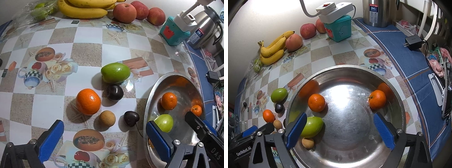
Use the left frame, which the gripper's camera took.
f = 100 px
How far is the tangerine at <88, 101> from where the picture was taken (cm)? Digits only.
13.4
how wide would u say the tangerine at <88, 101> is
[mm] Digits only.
37
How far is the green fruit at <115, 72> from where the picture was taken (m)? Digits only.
0.158
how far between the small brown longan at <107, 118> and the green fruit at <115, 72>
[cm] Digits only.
7.3
